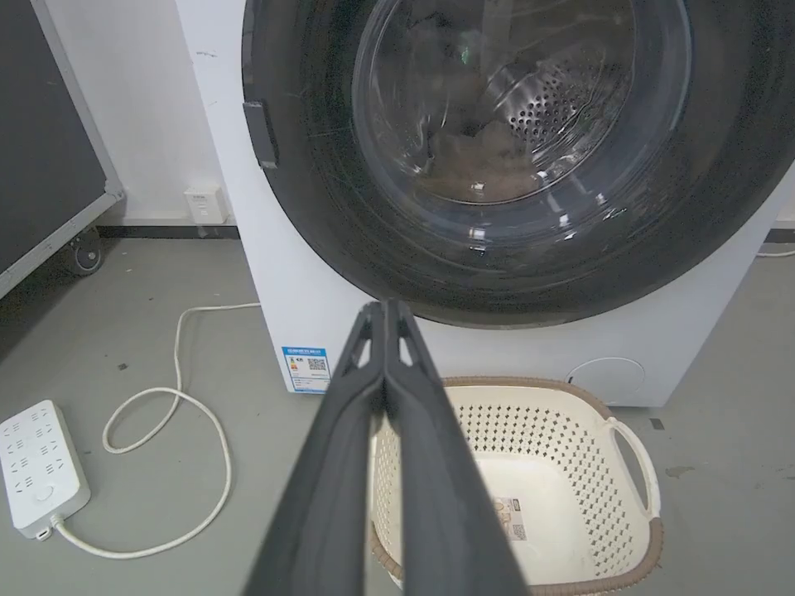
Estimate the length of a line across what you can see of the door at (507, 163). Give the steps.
True size ≈ 48.2 cm
Edges: (259, 163), (791, 163)
Size in pixels = 791 − 259 = 532 px
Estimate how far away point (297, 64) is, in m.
0.35
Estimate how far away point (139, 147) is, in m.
1.03
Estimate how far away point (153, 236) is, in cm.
120.5
